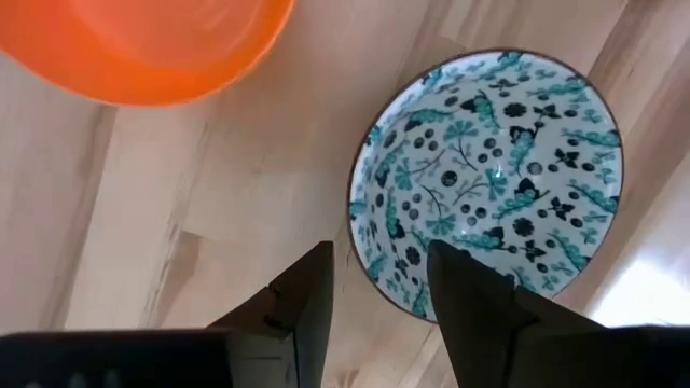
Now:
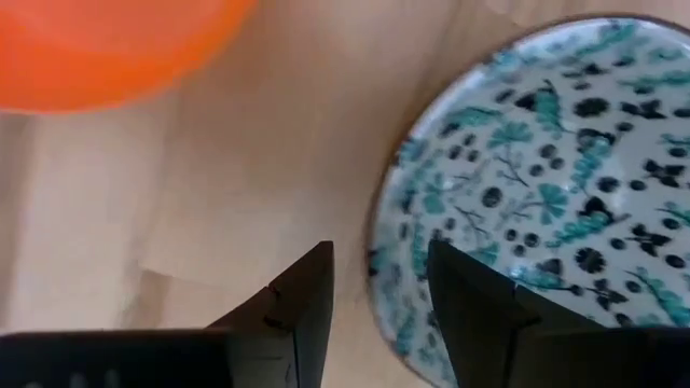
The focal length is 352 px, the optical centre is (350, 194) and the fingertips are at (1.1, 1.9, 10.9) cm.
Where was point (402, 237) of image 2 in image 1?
[379, 204]
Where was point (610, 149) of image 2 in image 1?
[533, 141]
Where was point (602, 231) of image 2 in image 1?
[532, 204]
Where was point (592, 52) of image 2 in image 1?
[500, 71]
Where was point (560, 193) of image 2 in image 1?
[501, 176]
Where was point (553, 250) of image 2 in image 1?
[497, 220]
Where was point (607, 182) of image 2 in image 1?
[534, 166]
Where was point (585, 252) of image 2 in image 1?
[520, 221]
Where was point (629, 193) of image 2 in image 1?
[548, 174]
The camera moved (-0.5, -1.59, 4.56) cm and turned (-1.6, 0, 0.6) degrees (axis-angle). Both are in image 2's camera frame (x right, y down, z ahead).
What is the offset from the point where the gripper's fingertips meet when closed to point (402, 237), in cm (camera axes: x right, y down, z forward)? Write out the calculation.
Match in image 1: (379, 204)
Lens distortion: small
Corrected for the turn = (379, 204) rotated by (1.6, 0, -0.6) degrees = (379, 194)
Disparity in y = 194 - 237 = -43 px
Pixels from centre = 194 - 194 = 0 px
Depth = (focal length * move down - pixels from centre * move ahead) / disparity = (352 * (-1.59) - 0 * 4.56) / (-43) = (-559.68 - 0) / (-43) = -559.68 / (-43) = 13.0 cm
Right of the camera = (x - centre x) * depth / focal length = (402 - 350) * 13.0 / 352 = 1.9 cm
Down from the camera = (y - centre y) * depth / focal length = (237 - 194) * 13.0 / 352 = 1.6 cm
From the fingertips = (right, down, depth) - fingertips = (1.9, 1.6, 13.0) - (1.1, 1.9, 10.9) = (0.8, -0.3, 2.1) cm
Between the fingers? no
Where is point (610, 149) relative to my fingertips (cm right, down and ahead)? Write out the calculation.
Match in image 1: (533, 141)
Lens distortion: small
Corrected for the turn = (533, 141) rotated by (1.6, 0, -0.6) degrees = (533, 129)
Disparity in x = 533 - 610 = -77 px
Pixels from centre = 533 - 350 = 183 px
Depth = (focal length * move right - pixels from centre * move ahead) / disparity = (352 * (-0.5) - 183 * 4.56) / (-77) = (-176 - 834.48) / (-77) = -1010.48 / (-77) = 13.1 cm
Right of the camera = (x - centre x) * depth / focal length = (610 - 350) * 13.1 / 352 = 9.7 cm
Down from the camera = (y - centre y) * depth / focal length = (149 - 194) * 13.1 / 352 = -1.7 cm
From the fingertips = (right, down, depth) - fingertips = (9.7, -1.7, 13.1) - (1.1, 1.9, 10.9) = (8.6, -3.6, 2.2) cm
Between the fingers? no
